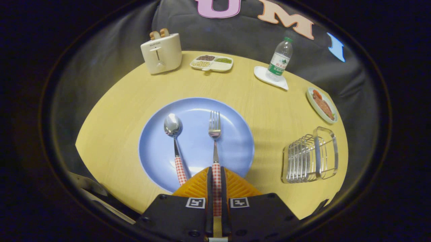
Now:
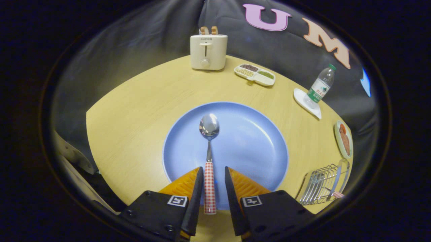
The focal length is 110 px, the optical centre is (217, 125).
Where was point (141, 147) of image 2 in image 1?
[126, 159]
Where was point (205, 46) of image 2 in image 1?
[156, 51]
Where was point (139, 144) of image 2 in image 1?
[124, 157]
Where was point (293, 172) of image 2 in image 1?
[269, 149]
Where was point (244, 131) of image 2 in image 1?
[205, 121]
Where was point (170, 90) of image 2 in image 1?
[135, 101]
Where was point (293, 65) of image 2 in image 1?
[251, 45]
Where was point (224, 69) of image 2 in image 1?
[181, 66]
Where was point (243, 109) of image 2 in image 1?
[199, 101]
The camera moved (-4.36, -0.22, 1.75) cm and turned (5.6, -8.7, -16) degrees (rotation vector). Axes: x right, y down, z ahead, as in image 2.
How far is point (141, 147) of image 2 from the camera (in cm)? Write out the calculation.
Match in image 1: (126, 159)
Lens distortion: too large to triangulate
Estimated depth ≈ 18.5 cm
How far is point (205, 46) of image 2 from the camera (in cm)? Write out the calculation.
Match in image 1: (156, 51)
Lens distortion: too large to triangulate
Estimated depth ≈ 27.2 cm
